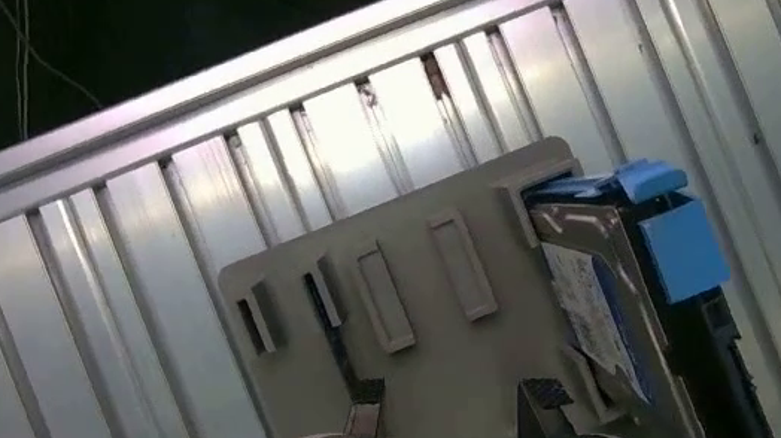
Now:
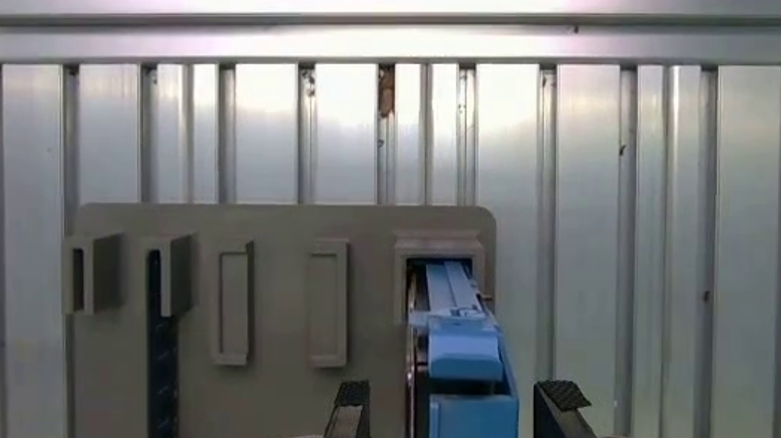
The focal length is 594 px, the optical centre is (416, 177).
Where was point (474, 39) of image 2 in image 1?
[488, 6]
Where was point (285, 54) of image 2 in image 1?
[340, 78]
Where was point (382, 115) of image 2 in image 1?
[438, 98]
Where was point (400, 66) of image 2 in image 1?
[437, 51]
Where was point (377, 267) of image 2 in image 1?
[488, 218]
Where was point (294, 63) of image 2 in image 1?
[350, 82]
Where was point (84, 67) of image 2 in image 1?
[176, 155]
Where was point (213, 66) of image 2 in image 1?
[284, 111]
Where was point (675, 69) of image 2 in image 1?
out of view
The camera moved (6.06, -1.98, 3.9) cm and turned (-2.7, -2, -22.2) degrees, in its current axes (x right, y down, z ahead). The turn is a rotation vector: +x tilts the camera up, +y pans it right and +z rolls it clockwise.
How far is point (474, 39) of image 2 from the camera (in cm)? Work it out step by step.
Match in image 1: (488, 6)
Lens distortion: small
Corrected for the turn = (488, 6) rotated by (2.7, 2, 22.2) degrees = (576, 20)
Parallax in x = 576 - 474 = 102 px
Pixels from centre = 576 - 416 = 160 px
Depth = (focal length * move right - pixels from centre * move ahead) / parallax = (594 * 6.06 - 160 * 3.9) / 102 = (3599.64 - 624) / 102 = 2975.64 / 102 = 29.2 cm
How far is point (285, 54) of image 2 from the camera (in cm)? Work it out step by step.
Match in image 1: (340, 78)
Lens distortion: small
Corrected for the turn = (340, 78) rotated by (2.7, 2, 22.2) degrees = (408, 32)
Parallax in x = 408 - 285 = 123 px
Pixels from centre = 408 - 416 = -8 px
Depth = (focal length * move right - pixels from centre * move ahead) / parallax = (594 * 6.06 - (-8) * 3.9) / 123 = (3599.64 - (-31.2)) / 123 = 3630.84 / 123 = 29.5 cm
